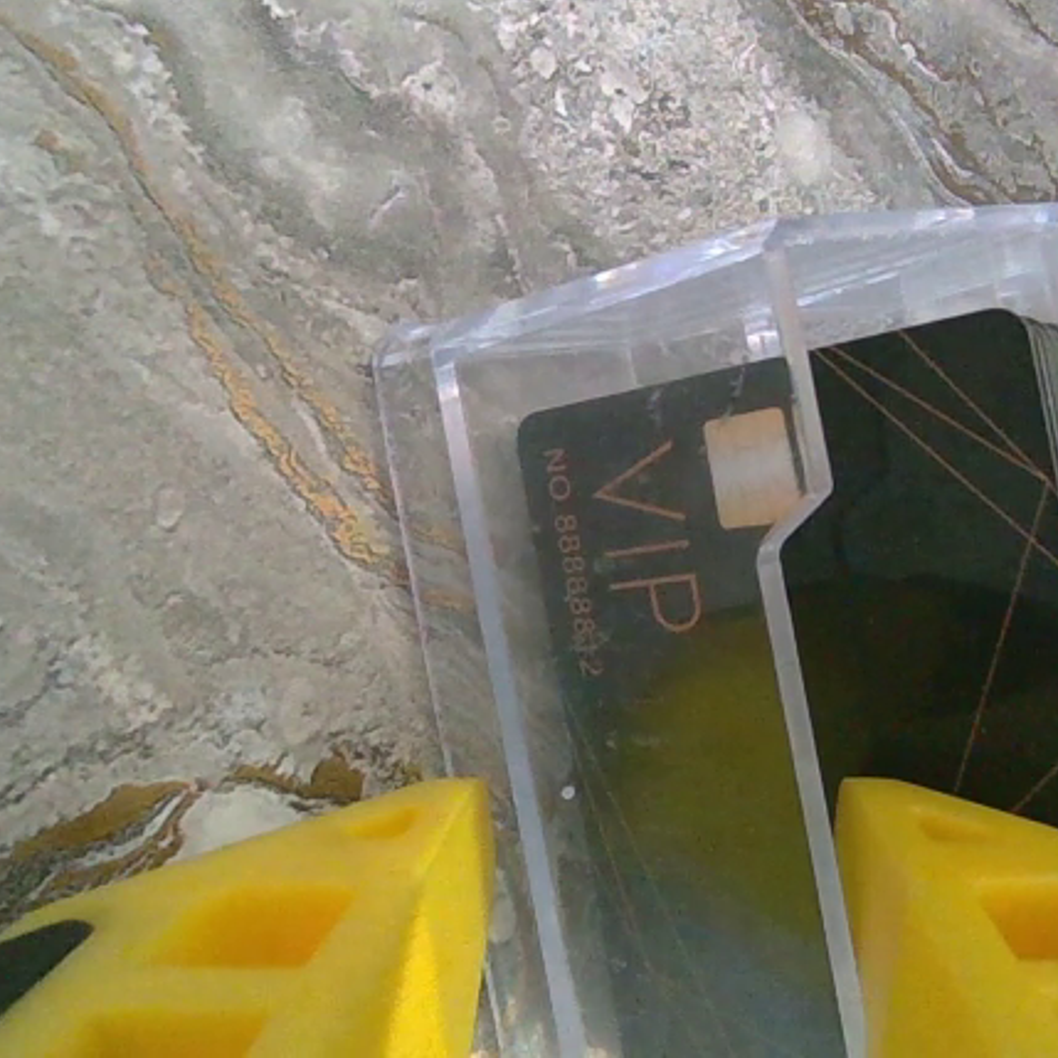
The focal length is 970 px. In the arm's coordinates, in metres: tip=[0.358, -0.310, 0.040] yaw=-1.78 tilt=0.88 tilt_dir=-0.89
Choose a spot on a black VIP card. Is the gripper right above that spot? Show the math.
Black VIP card: at (933, 590)
Where the gripper would land: (604, 818)
Gap right in the image ≈ 0.014 m
Gap up in the image ≈ 0.022 m
Image right, in the arm's axes = (cos(yaw), sin(yaw)) = (cos(-1.78), sin(-1.78)) = (-0.208, -0.978)
Image up, in the arm's axes = (-sin(yaw), cos(yaw)) = (0.978, -0.208)
Move = gap right × image right + gap up × image up = 0.014 × (-0.208, -0.978) + 0.022 × (0.978, -0.208) = (0.019, -0.018) m
Goal = tip + move = (0.358, -0.310) + (0.019, -0.018) = (0.377, -0.328) m
Distance to move = √(0.019² + (-0.018)²) = 0.026 m
Lined up (within 0.02 m)? 0.026 ≥ 0.02, so no
